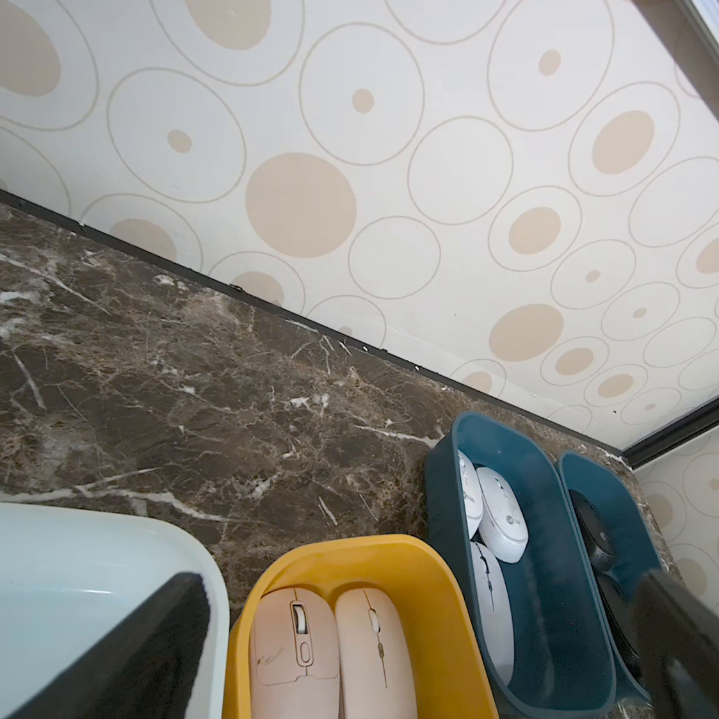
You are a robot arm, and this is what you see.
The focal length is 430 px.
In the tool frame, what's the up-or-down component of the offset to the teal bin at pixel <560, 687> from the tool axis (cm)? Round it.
34 cm down.
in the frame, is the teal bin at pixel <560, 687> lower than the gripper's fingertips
Yes.
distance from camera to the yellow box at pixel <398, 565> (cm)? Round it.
33 cm.
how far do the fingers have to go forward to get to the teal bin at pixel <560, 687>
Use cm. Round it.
15 cm.
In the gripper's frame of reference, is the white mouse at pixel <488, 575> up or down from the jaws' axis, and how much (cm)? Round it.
26 cm down.
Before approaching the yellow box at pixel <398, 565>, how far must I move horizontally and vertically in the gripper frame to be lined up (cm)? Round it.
1 cm left and 20 cm down.
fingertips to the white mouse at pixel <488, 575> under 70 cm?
Yes.
